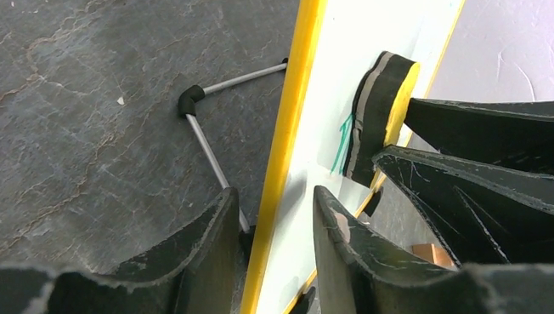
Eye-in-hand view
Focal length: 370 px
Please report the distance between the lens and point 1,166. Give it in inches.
The depth is 6.2 in.
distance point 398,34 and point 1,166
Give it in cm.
roughly 19.1 cm
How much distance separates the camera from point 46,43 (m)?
0.185 m or so.
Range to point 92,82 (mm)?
Close to 198 mm.
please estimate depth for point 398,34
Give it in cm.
Maybe 17.8 cm.
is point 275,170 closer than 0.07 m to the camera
No
